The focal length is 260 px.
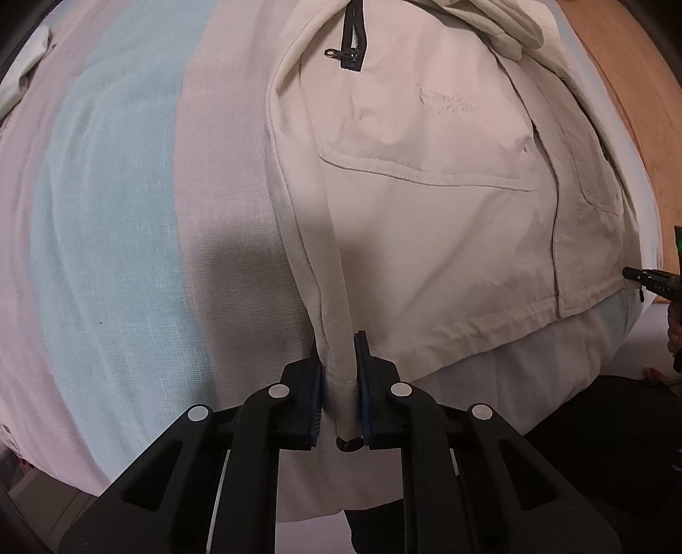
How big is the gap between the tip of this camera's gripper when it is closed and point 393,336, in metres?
0.050

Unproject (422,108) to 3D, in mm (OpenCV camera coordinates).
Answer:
(67, -135, 170)

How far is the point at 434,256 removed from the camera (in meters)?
0.168

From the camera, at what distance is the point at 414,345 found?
0.551ft

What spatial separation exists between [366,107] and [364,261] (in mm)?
112

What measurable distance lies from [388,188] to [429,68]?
0.483 ft

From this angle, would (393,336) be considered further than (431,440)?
Yes

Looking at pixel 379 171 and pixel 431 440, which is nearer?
pixel 431 440

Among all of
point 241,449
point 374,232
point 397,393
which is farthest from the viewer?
point 374,232

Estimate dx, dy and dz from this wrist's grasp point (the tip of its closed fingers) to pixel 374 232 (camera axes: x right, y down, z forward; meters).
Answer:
(0.022, -0.064, 0.029)

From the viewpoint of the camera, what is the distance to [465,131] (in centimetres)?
17.5

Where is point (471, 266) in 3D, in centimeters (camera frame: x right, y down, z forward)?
(9.9, -0.9, 17.8)

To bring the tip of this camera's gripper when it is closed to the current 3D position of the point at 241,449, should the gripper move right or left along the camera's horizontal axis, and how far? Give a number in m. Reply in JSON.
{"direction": "left", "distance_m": 0.025}

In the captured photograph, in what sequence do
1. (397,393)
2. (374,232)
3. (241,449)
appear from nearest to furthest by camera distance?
1. (241,449)
2. (397,393)
3. (374,232)

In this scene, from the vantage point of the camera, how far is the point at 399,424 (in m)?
0.073

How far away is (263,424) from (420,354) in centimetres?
12.8

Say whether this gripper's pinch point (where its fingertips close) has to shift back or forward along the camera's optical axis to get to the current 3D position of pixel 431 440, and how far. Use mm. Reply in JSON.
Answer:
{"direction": "back", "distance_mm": 71}

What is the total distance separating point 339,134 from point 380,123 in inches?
1.32

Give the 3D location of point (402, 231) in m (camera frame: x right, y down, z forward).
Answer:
(0.041, -0.031, 0.164)

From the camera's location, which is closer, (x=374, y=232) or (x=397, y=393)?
(x=397, y=393)

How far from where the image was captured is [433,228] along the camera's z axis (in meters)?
0.169

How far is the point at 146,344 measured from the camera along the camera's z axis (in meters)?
0.136

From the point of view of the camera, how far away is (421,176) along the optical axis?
0.168 metres

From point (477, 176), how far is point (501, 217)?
0.040 metres

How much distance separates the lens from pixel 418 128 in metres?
0.167

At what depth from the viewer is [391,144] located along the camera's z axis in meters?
0.160
